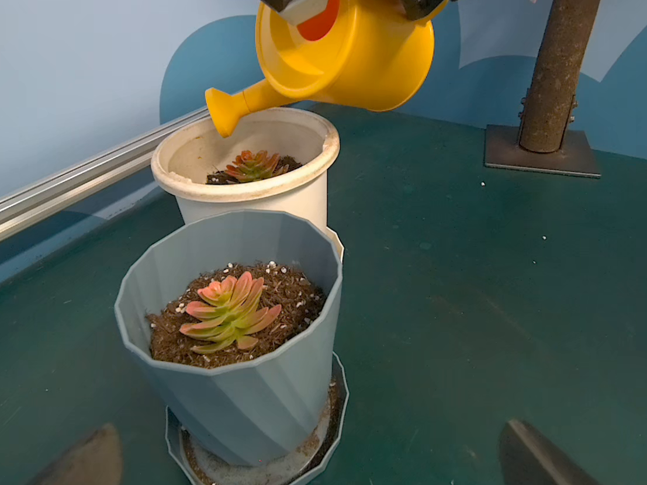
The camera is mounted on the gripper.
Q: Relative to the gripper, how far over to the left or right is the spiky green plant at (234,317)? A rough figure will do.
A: I'd say 5 cm left.
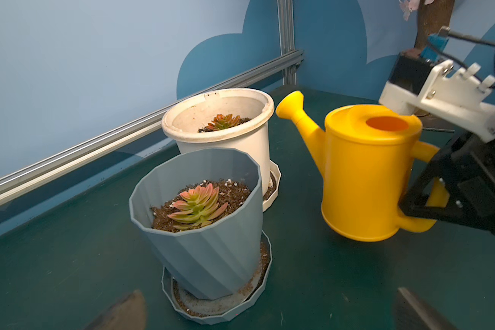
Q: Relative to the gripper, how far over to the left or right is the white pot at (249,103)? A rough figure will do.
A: I'd say 3 cm left.
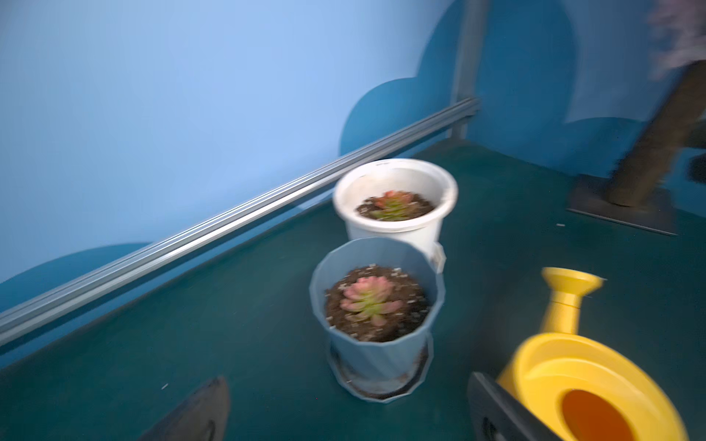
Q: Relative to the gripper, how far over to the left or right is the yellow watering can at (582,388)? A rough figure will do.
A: I'd say 19 cm right.
